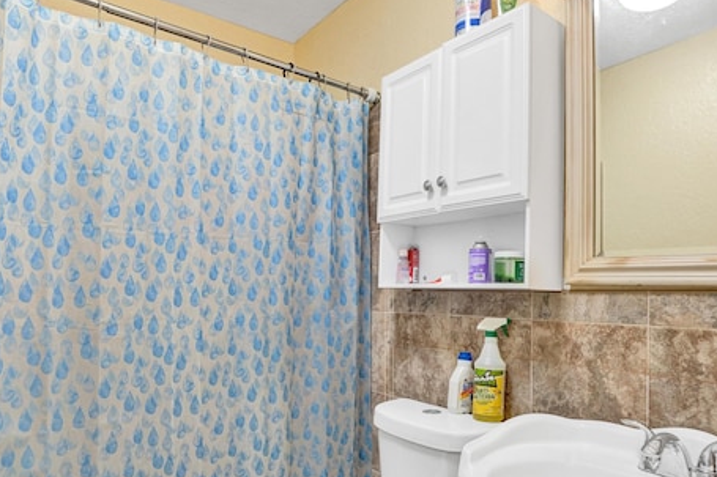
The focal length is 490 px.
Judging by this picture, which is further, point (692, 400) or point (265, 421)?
point (265, 421)

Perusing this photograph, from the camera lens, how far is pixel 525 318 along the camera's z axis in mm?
1313

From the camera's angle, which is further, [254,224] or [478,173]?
[254,224]

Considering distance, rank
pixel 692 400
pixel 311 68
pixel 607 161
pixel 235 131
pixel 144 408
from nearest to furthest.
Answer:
1. pixel 692 400
2. pixel 607 161
3. pixel 144 408
4. pixel 235 131
5. pixel 311 68

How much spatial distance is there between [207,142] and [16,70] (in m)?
0.52

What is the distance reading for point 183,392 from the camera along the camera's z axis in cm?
150

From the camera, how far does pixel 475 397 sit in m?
1.31

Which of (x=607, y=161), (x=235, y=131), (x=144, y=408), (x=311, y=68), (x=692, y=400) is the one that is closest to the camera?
(x=692, y=400)

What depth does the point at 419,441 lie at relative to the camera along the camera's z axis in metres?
1.25

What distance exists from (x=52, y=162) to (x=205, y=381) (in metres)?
0.77

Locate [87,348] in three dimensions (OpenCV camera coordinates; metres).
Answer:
(-0.76, 0.31, 1.38)

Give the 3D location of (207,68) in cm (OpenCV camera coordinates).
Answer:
(-49, -55, 165)

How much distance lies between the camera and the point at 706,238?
993mm

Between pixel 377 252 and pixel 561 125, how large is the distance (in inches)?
34.2

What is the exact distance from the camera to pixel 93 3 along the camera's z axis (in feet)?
4.71

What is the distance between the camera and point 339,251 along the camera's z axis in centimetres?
188

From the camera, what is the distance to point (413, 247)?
1.68 m

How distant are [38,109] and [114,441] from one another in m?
0.94

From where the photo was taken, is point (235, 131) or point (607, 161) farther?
point (235, 131)

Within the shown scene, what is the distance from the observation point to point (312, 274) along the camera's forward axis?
1811 millimetres

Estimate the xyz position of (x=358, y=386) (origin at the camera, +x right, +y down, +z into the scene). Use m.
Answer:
(0.00, 0.58, 1.87)

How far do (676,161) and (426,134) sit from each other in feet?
2.16

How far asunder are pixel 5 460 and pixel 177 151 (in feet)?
3.15
